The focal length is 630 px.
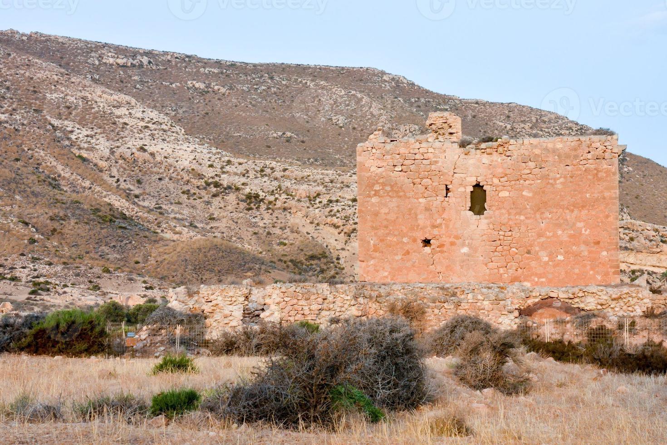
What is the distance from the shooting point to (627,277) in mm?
30234

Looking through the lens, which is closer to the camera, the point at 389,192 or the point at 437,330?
the point at 437,330

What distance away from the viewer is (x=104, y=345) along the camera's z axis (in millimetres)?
13016

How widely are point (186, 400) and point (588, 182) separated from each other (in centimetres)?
1052

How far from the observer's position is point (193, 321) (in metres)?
13.4

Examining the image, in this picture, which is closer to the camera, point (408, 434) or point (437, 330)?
point (408, 434)

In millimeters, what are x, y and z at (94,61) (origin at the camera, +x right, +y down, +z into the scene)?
(-25893, -17352, 68000)

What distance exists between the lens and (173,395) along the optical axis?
6.95m

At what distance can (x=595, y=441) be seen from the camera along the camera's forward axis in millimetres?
5926

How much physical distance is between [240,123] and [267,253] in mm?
23140

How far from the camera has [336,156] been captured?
2274 inches

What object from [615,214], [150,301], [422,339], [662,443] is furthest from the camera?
[150,301]

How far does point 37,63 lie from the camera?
61656 millimetres

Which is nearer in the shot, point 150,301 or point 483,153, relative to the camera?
point 483,153

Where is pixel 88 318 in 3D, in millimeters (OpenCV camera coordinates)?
(-5200, 2035, 13328)

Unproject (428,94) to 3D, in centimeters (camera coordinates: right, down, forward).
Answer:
(1064, -1441, 7069)

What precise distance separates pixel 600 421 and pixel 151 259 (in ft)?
115

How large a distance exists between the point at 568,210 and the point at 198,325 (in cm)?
849

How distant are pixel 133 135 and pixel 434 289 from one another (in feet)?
156

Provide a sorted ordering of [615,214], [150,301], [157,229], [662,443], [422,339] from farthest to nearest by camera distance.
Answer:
[157,229] → [150,301] → [615,214] → [422,339] → [662,443]

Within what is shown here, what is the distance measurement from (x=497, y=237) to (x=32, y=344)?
1026 centimetres

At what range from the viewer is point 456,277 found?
46.6 ft

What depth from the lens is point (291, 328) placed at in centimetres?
767
